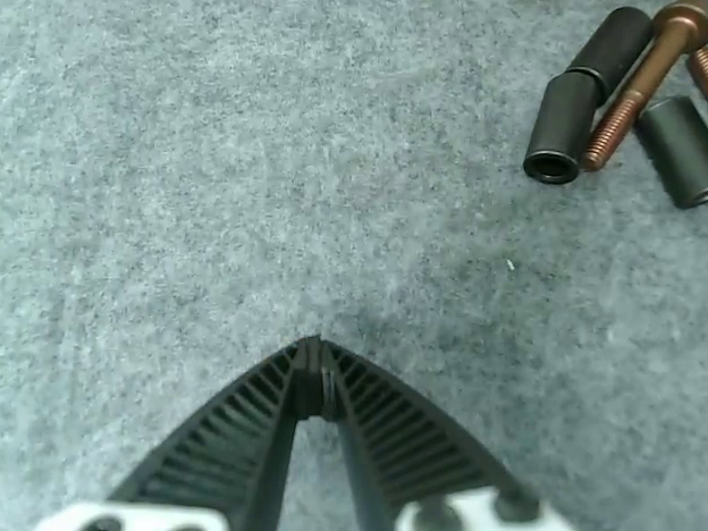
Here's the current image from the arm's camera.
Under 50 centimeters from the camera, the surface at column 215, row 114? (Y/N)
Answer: Y
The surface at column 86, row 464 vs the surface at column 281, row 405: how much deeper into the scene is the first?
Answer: The depth of the surface at column 86, row 464 exceeds that of the surface at column 281, row 405 by 5.0 centimeters.
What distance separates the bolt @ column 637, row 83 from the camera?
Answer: The depth of the bolt @ column 637, row 83 is 18.0 centimeters.
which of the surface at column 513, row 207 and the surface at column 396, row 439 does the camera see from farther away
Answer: Comparing the surface at column 513, row 207 with the surface at column 396, row 439, the object at greater depth is the surface at column 513, row 207.
